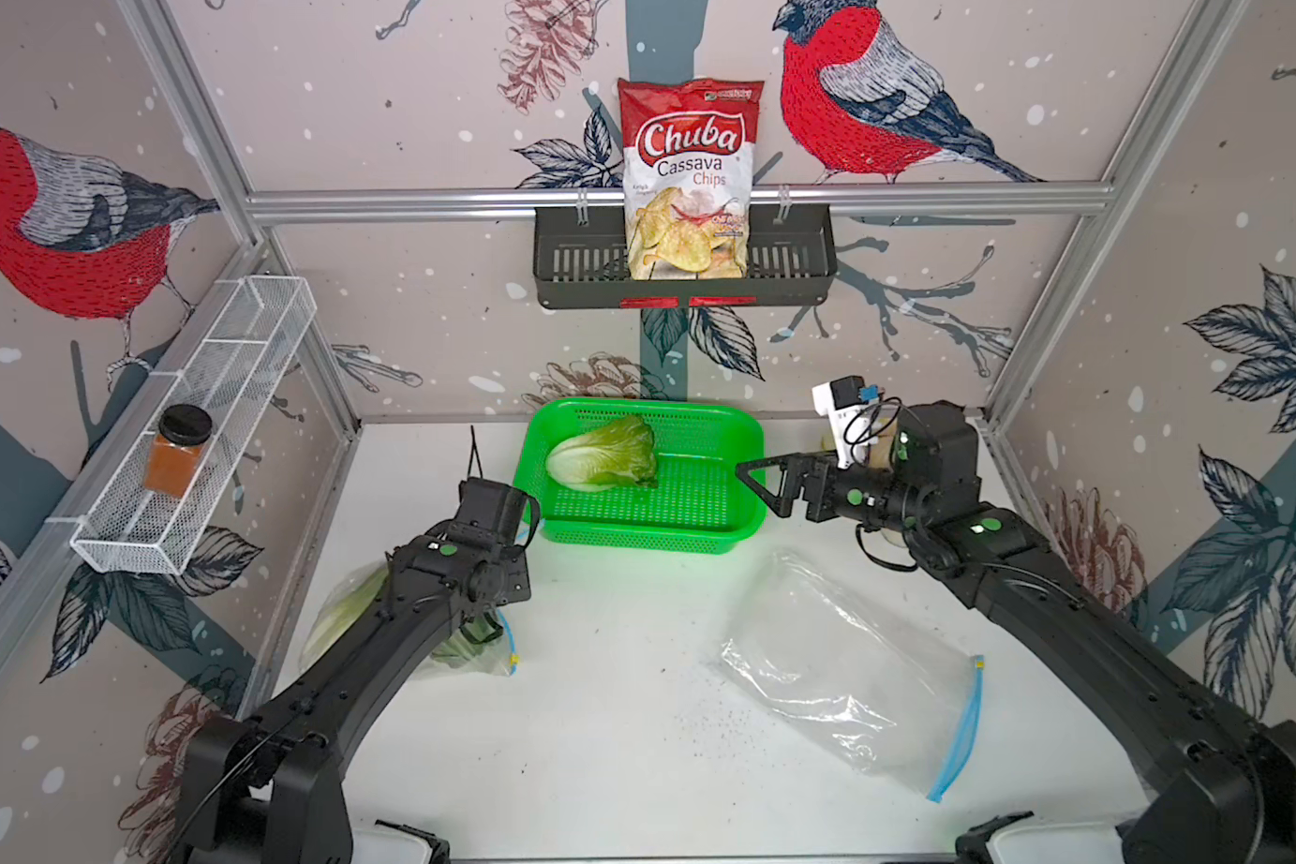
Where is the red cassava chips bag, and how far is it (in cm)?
(688, 149), 86.8 cm
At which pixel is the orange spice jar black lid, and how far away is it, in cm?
(173, 454), 67.4 cm
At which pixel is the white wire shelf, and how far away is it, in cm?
(231, 359), 87.9 cm
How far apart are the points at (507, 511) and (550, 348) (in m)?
0.562
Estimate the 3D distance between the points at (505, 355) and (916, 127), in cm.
71.6
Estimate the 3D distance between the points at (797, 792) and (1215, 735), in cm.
49.6
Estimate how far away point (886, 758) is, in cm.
81.9
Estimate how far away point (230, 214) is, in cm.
93.7
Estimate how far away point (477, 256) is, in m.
1.041
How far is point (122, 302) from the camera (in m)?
0.760
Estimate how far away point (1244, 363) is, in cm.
76.6
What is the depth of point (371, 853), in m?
0.552
